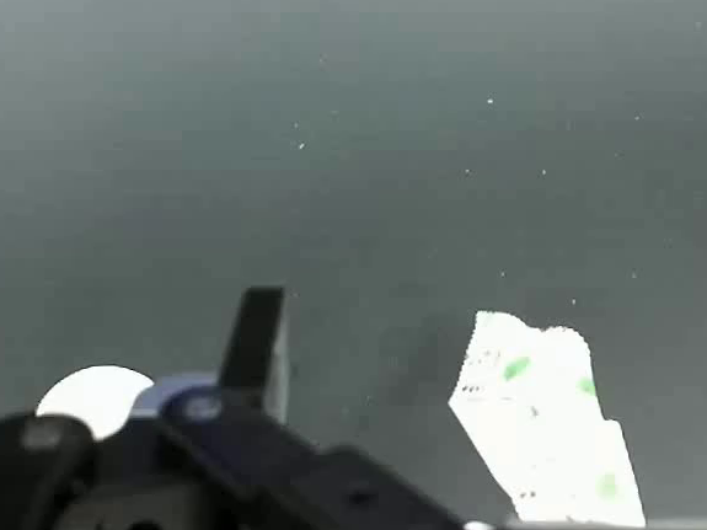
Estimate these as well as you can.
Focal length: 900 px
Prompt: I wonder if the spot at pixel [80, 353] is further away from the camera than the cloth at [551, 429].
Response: Yes

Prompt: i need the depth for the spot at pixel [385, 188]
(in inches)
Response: I'd say 22in.

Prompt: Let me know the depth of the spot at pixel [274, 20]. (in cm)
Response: Its depth is about 52cm.

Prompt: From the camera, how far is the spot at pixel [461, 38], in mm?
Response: Depth: 544mm.

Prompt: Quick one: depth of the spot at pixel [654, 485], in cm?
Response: It's 67cm away.

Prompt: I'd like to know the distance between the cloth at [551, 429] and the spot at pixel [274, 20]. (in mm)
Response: Just about 279mm.

